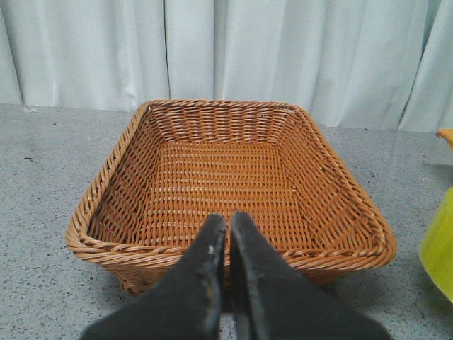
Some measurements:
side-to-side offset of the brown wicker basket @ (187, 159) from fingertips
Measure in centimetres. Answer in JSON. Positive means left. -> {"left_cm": 4.8}
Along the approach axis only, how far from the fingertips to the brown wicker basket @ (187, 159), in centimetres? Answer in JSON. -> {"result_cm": 34.3}
